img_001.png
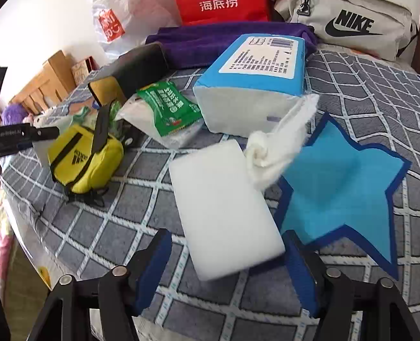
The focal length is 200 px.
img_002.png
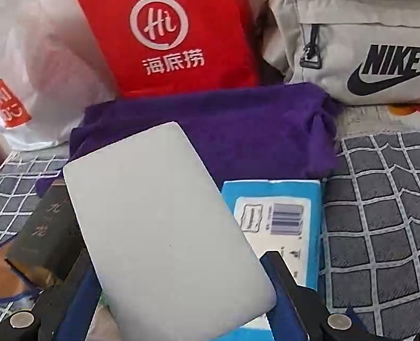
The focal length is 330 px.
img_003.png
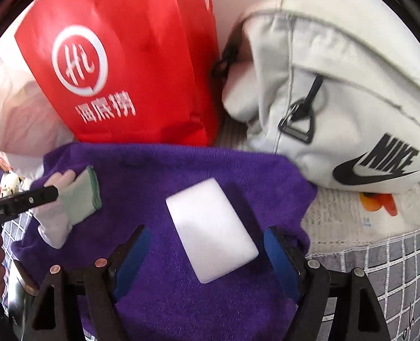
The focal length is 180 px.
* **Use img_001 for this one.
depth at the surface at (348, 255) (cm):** 9.6
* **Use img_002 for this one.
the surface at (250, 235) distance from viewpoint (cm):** 25.4
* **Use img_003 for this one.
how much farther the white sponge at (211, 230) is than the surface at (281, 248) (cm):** 4.9
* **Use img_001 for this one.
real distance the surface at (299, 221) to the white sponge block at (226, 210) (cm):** 5.5
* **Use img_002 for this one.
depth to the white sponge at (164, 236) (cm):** 10.3
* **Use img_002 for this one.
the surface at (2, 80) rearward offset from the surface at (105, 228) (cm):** 32.2
